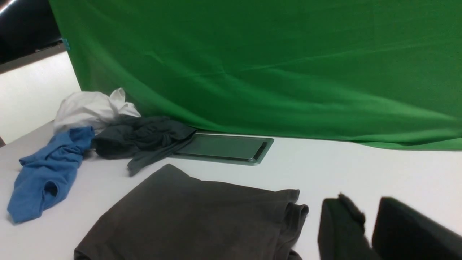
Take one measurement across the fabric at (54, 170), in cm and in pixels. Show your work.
Real span ≈ 22.3 cm
Edges: (9, 203), (90, 144)
Span in the image = √((90 − 9)² + (203 − 144)²) = 100 px
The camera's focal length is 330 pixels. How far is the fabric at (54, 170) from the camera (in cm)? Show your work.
Distance = focal length × real span ÷ span in the image = 330 × 22.3 ÷ 100 = 73.6 cm
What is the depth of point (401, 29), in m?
0.574
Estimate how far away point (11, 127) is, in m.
1.376
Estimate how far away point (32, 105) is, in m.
1.435
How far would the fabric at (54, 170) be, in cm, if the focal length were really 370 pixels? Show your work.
Distance = focal length × real span ÷ span in the image = 370 × 22.3 ÷ 100 = 82.5 cm
